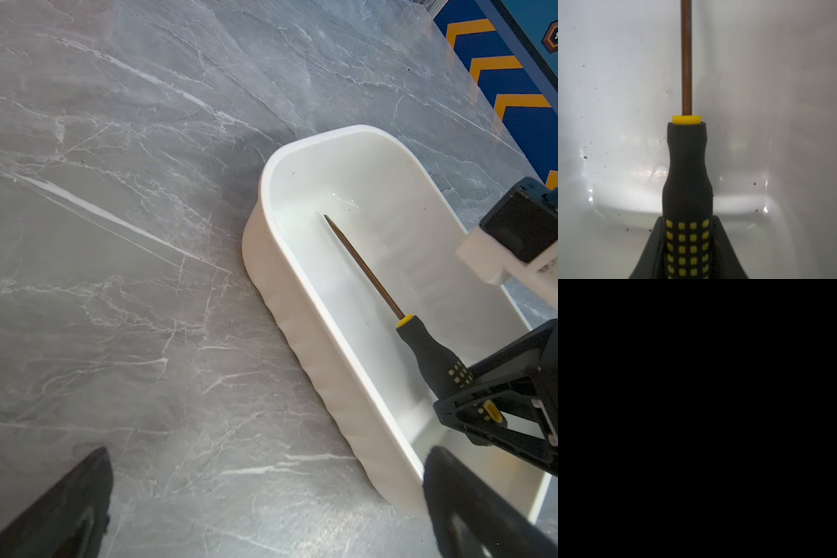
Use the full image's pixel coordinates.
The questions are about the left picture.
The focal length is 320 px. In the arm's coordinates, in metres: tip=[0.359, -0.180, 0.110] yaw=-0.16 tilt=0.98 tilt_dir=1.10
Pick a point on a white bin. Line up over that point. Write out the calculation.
White bin: pixel (300, 320)
Where the gripper would land: (194, 461)
Error right in the image ≈ 0.047 m
Error up in the image ≈ 0.069 m
Image right, in the arm's axes = (cos(yaw), sin(yaw)) = (cos(-0.16), sin(-0.16)) = (0.987, -0.159)
Image up, in the arm's axes = (-sin(yaw), cos(yaw)) = (0.159, 0.987)
Move = error right × image right + error up × image up = 0.047 × (0.987, -0.159) + 0.069 × (0.159, 0.987) = (0.057, 0.061) m
Goal = tip + move = (0.359, -0.180) + (0.057, 0.061) = (0.416, -0.119) m
Distance to move = √(0.057² + 0.061²) = 0.083 m
Lined up before the move (within 0.02 m)? 0.083 ≥ 0.02, so no
